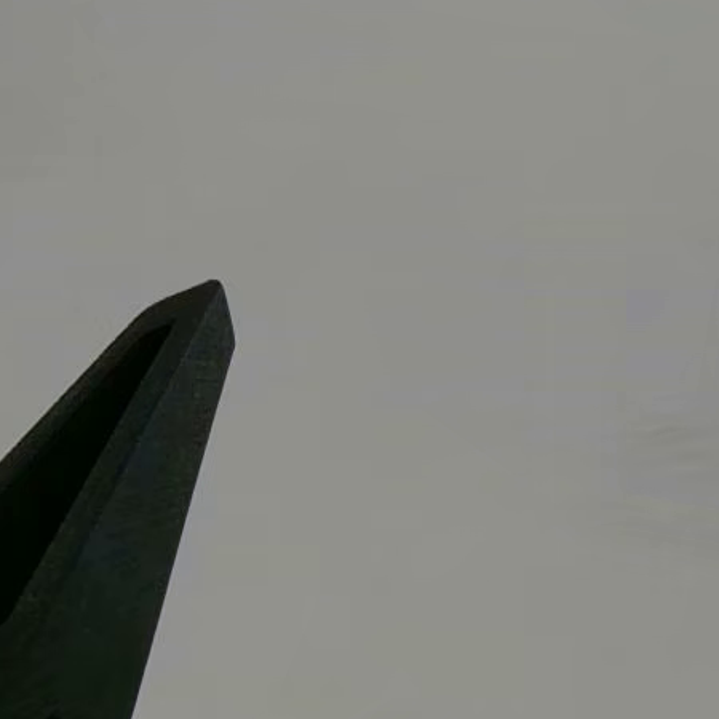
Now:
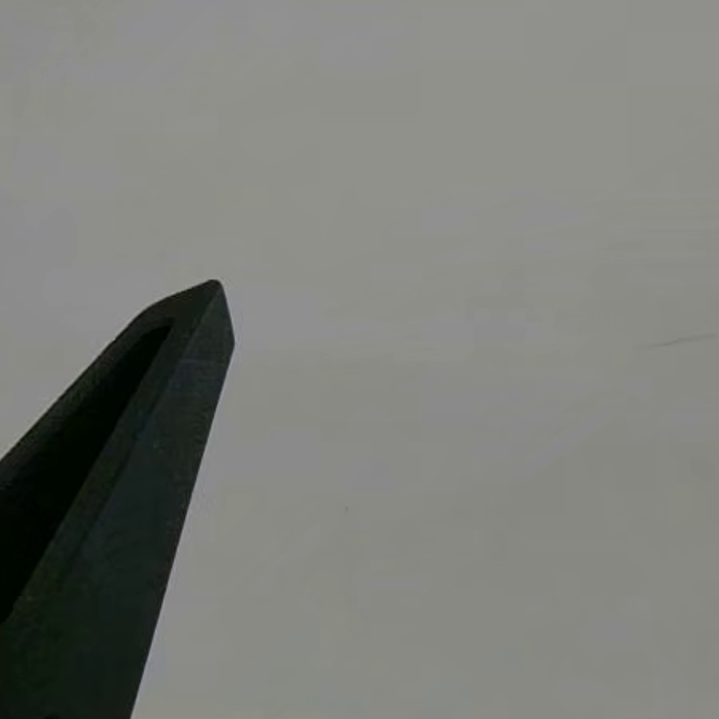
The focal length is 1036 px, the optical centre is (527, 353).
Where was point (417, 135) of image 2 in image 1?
[447, 179]
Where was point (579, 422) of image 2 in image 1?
[561, 487]
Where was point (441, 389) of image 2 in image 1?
[448, 447]
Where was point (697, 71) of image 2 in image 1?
[712, 119]
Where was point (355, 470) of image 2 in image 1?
[370, 521]
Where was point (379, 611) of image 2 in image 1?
[381, 651]
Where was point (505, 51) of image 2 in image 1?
[535, 88]
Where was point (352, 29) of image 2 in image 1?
[395, 54]
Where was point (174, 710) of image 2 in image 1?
out of view
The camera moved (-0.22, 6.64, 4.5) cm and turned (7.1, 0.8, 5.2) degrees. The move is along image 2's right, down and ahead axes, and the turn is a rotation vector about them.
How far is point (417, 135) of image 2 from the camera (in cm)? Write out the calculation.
Match in image 1: (447, 179)
Lens distortion: small
With the camera's turn undone = (447, 179) rotated by (-7.1, -0.8, -5.2) degrees = (424, 317)
Parallax in y = 317 - 135 = 182 px
Pixels from centre = 317 - 353 = -36 px
Depth = (focal length · move down - pixels from centre · move ahead) / parallax = (1036 · 6.64 - (-36) · 4.5) / 182 = (6879.04 - (-162)) / 182 = 7041.04 / 182 = 38.7 cm
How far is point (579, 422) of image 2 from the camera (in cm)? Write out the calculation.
Match in image 1: (561, 487)
Lens distortion: small
With the camera's turn undone = (561, 487) rotated by (-7.1, -0.8, -5.2) degrees = (565, 617)
Parallax in y = 617 - 422 = 195 px
Pixels from centre = 617 - 353 = 264 px
Depth = (focal length · move down - pixels from centre · move ahead) / parallax = (1036 · 6.64 - 264 · 4.5) / 195 = (6879.04 - 1188) / 195 = 5691.04 / 195 = 29.2 cm
